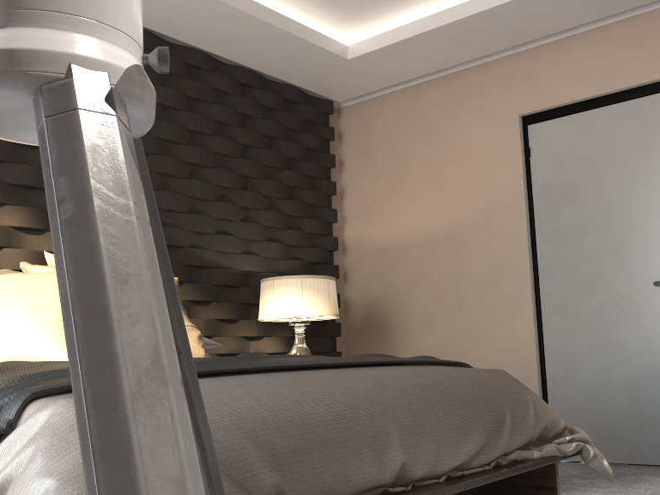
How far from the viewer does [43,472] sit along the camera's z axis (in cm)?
137

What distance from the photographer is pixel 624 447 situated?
403 centimetres

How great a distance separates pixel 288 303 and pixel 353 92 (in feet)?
6.08

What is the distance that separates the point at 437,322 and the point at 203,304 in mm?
1500

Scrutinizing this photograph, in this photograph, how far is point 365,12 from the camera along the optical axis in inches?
177

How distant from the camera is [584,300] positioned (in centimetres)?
426

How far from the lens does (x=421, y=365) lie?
2.62m

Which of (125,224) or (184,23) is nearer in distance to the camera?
(125,224)

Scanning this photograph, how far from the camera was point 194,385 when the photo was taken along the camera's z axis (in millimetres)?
469

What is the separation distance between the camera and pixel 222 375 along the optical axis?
1934 mm

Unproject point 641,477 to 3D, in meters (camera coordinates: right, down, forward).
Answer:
(1.51, 1.12, 3.56)

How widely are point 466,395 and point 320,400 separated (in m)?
0.65

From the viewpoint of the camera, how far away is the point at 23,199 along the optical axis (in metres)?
3.67

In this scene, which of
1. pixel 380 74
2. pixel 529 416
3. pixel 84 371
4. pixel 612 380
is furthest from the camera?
pixel 380 74

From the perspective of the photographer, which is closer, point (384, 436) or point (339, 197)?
point (384, 436)

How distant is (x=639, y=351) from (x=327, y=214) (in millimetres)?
2272

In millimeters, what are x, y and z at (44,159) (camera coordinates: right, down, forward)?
(-126, -39, 347)

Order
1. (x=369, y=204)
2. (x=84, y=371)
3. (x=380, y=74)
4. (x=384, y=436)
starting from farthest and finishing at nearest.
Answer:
(x=369, y=204) > (x=380, y=74) > (x=384, y=436) > (x=84, y=371)

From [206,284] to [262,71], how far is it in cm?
148

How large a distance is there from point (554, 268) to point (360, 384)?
8.82 ft

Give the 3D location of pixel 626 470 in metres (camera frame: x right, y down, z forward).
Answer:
(1.54, 1.16, 3.80)

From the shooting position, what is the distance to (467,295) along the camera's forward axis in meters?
4.74
